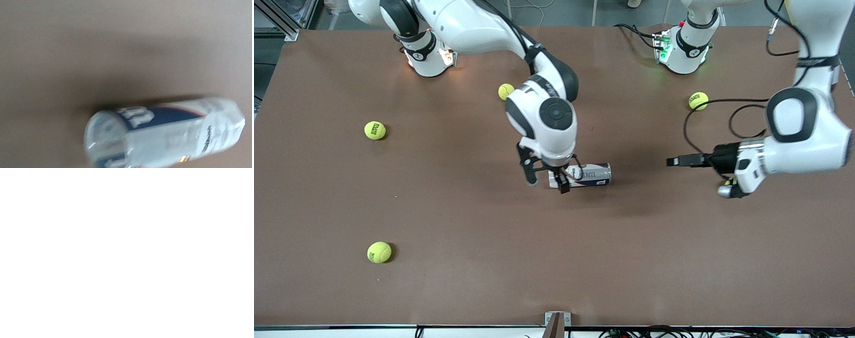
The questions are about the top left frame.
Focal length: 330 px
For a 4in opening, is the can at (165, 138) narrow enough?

yes

